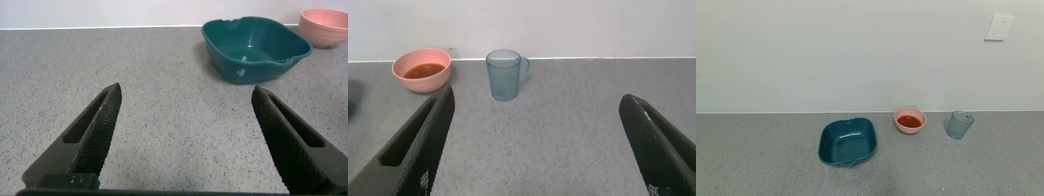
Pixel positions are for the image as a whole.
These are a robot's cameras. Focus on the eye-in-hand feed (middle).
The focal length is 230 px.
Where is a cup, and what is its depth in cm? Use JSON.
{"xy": [504, 74], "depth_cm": 53.3}
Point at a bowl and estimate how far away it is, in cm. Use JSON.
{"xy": [420, 69], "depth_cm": 63.7}
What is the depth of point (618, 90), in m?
0.634
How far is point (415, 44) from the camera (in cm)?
69.2
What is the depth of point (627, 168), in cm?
45.9
